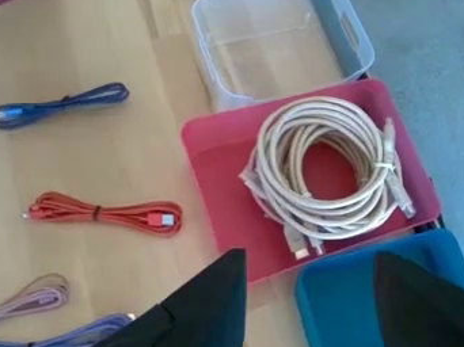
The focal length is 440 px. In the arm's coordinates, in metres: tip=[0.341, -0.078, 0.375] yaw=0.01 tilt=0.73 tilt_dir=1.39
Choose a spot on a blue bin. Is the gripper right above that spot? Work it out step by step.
Blue bin: at (345, 317)
Spot straight below the gripper: (223, 334)
Offset right in the picture ≈ 0.137 m
Offset up in the picture ≈ 0.019 m
Picture right, in the arm's axes = (cos(yaw), sin(yaw)) = (cos(0.01), sin(0.01)) = (1.000, 0.010)
Picture up, in the arm's axes = (-sin(yaw), cos(yaw)) = (-0.010, 1.000)
Move = offset right × picture right + offset up × picture up = 0.137 × (1.000, 0.010) + 0.019 × (-0.010, 1.000) = (0.137, 0.020) m
Target = tip + move = (0.341, -0.078) + (0.137, 0.020) = (0.478, -0.058) m
Distance to move = √(0.137² + 0.020²) = 0.138 m
Lined up (within 0.02 m)? 0.138 ≥ 0.02, so no
